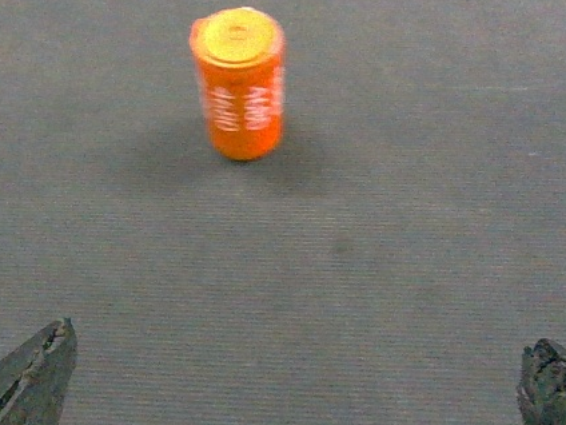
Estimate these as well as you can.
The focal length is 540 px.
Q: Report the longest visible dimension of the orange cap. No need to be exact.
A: ~8 centimeters.
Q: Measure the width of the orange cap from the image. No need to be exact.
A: ~4 centimeters.
